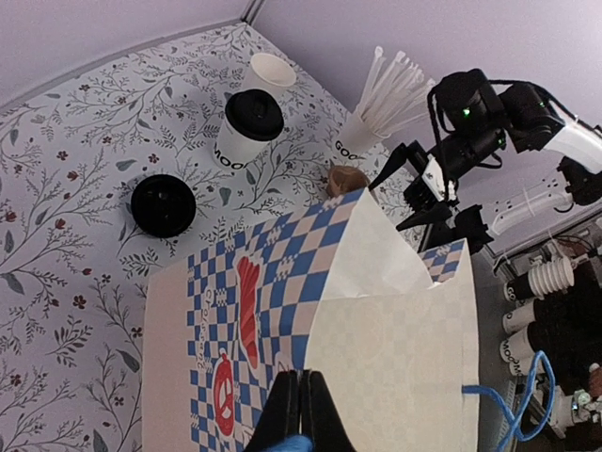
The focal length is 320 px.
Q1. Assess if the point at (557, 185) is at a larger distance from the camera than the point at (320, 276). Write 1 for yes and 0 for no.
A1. 1

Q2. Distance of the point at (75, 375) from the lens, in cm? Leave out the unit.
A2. 27.2

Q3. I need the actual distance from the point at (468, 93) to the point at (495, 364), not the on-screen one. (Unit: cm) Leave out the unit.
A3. 67.8

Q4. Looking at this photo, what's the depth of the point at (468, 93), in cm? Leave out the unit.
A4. 31.0

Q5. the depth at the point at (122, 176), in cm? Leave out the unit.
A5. 40.7

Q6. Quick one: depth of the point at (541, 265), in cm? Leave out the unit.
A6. 72.8

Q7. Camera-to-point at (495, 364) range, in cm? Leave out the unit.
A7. 64.7

